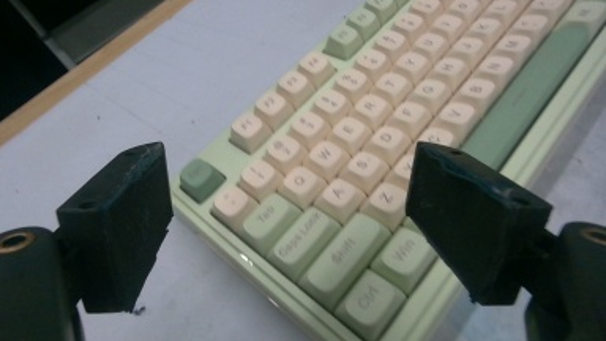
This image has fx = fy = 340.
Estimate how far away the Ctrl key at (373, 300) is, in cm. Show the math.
True span: about 2.1 cm
Edge pixels: (352, 329), (387, 282)
Span in the image = sqrt((387 - 352)^2 + (329 - 282)^2) = 59 px
Distance from the camera = focal length * true span / span in the image = 340 * 2.1 / 59 = 12.1 cm
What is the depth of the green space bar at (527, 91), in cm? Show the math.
True span: about 1.7 cm
Edge pixels: (513, 81), (545, 104)
Span in the image = sqrt((545 - 513)^2 + (104 - 81)^2) = 39 px
Distance from the camera = focal length * true span / span in the image = 340 * 1.7 / 39 = 14.8 cm
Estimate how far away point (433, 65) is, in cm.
18.7
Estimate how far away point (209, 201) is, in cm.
17.4
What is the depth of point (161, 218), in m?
0.10
